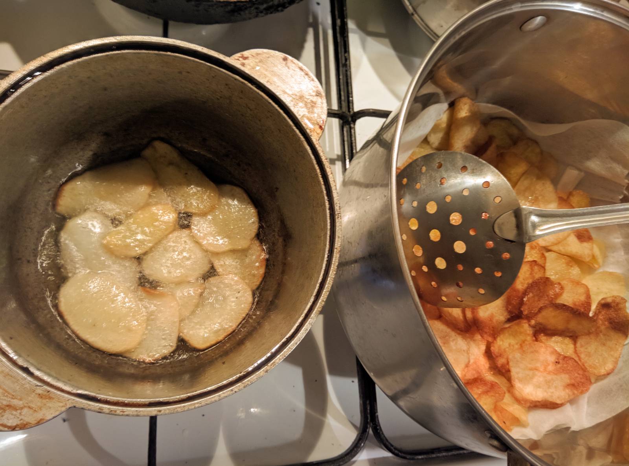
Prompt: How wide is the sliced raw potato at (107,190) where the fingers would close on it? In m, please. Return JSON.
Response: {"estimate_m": 0.034}

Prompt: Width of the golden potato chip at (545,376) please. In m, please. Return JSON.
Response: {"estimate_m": 0.036}

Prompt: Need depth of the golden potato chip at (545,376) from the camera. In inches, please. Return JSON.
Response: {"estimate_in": 11.3}

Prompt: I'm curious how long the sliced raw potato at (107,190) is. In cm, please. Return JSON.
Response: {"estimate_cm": 6.7}

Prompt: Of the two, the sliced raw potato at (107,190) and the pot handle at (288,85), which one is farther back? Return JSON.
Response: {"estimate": "sliced raw potato"}

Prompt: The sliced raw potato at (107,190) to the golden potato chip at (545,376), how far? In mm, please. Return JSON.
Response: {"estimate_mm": 295}

